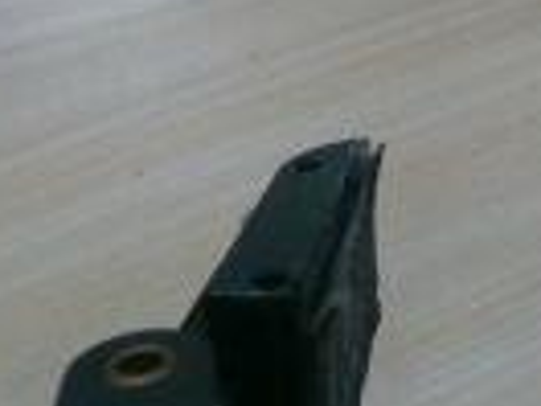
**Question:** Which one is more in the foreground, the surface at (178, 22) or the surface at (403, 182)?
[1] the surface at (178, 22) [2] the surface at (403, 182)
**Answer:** [2] the surface at (403, 182)

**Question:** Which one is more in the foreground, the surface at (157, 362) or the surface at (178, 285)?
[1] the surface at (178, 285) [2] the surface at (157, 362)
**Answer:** [2] the surface at (157, 362)

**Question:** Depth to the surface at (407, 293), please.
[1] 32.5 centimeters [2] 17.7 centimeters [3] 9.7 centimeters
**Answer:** [2] 17.7 centimeters

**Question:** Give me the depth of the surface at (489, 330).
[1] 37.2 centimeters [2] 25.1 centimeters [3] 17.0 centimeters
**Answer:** [3] 17.0 centimeters

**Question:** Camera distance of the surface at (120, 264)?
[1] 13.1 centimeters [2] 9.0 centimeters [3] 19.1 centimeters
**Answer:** [3] 19.1 centimeters

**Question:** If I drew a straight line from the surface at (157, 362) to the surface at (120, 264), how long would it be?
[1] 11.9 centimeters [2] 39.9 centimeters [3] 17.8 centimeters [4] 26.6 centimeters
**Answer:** [1] 11.9 centimeters

